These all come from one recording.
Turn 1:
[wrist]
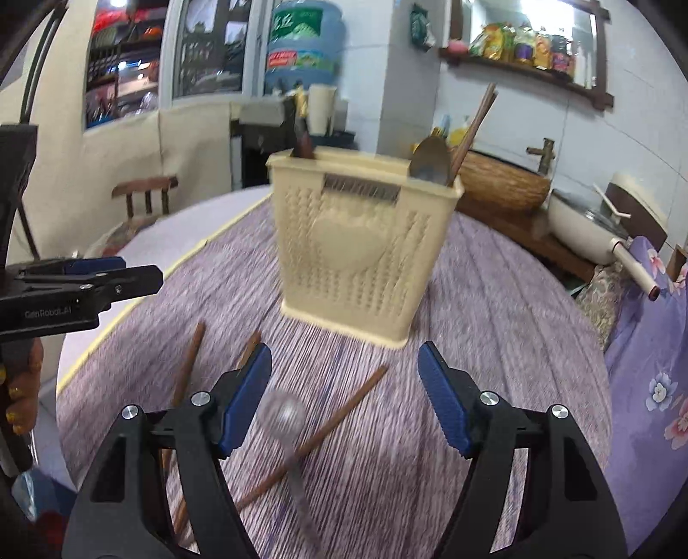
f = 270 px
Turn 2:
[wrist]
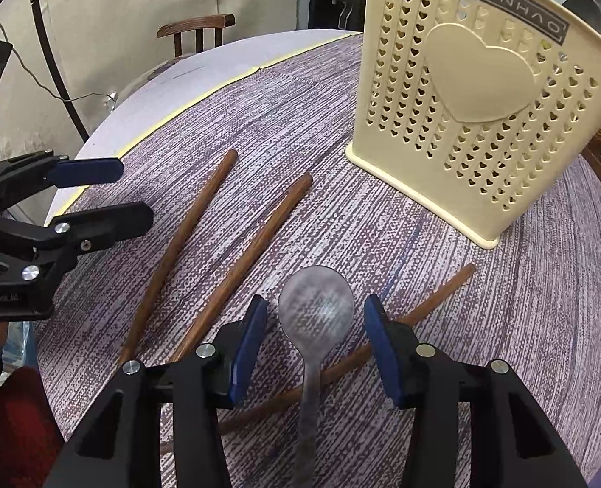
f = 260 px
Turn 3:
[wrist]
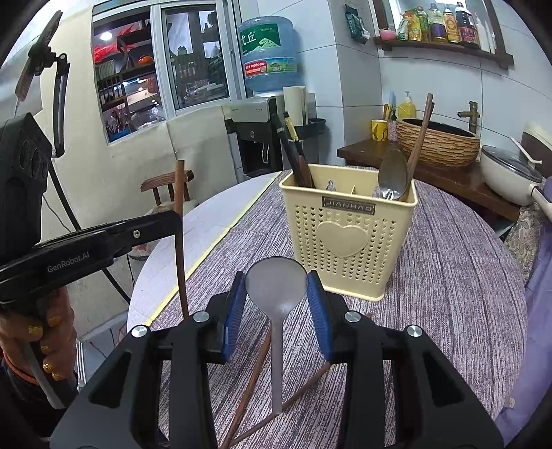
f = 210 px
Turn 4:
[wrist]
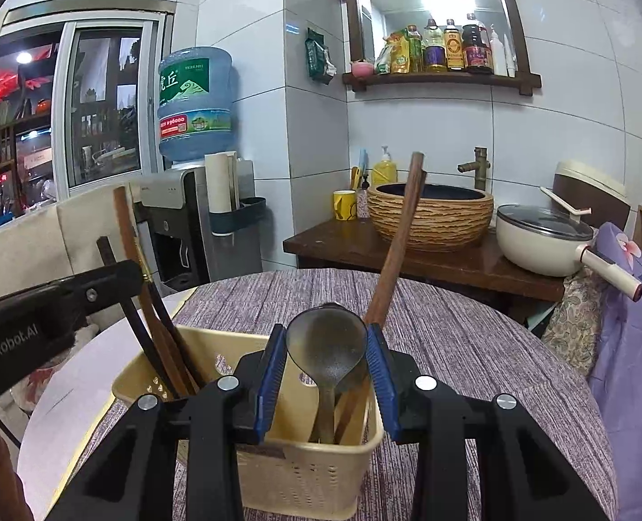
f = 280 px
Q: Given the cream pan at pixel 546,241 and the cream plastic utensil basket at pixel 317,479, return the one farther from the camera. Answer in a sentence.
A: Of the cream pan at pixel 546,241 and the cream plastic utensil basket at pixel 317,479, the one farther from the camera is the cream pan.
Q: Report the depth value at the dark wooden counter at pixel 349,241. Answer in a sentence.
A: Along the camera's viewing axis, the dark wooden counter at pixel 349,241 is 795 mm out.
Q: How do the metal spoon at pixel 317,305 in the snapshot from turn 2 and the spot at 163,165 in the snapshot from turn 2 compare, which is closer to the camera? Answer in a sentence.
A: Comparing the metal spoon at pixel 317,305 in the snapshot from turn 2 with the spot at 163,165 in the snapshot from turn 2, the nearer to the camera is the metal spoon at pixel 317,305 in the snapshot from turn 2.
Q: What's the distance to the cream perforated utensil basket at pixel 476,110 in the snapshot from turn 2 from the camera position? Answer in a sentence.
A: The cream perforated utensil basket at pixel 476,110 in the snapshot from turn 2 has a depth from the camera of 93 mm.
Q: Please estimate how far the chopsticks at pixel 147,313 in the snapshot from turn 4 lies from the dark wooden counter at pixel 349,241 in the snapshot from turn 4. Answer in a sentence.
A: The distance from the chopsticks at pixel 147,313 in the snapshot from turn 4 to the dark wooden counter at pixel 349,241 in the snapshot from turn 4 is 687 mm.
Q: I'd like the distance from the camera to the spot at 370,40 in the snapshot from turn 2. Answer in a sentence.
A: The camera is separated from the spot at 370,40 in the snapshot from turn 2 by 105 mm.
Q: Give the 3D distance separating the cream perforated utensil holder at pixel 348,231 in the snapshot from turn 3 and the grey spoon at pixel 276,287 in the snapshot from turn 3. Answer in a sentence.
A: The distance of the cream perforated utensil holder at pixel 348,231 in the snapshot from turn 3 from the grey spoon at pixel 276,287 in the snapshot from turn 3 is about 124 mm.
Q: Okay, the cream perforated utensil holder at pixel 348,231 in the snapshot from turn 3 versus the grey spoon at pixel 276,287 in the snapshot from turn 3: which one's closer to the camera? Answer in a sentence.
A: Of the cream perforated utensil holder at pixel 348,231 in the snapshot from turn 3 and the grey spoon at pixel 276,287 in the snapshot from turn 3, the shallower in depth is the grey spoon.
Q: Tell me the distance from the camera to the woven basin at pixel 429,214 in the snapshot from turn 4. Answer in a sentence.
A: In camera coordinates, the woven basin at pixel 429,214 in the snapshot from turn 4 has a depth of 611 mm.
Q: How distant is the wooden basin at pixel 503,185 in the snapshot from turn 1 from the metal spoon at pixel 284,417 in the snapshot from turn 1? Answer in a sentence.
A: The actual distance between the metal spoon at pixel 284,417 in the snapshot from turn 1 and the wooden basin at pixel 503,185 in the snapshot from turn 1 is close to 732 mm.
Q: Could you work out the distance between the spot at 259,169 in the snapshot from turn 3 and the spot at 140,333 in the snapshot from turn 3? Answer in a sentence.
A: The straight-line distance between the spot at 259,169 in the snapshot from turn 3 and the spot at 140,333 in the snapshot from turn 3 is 1070 mm.
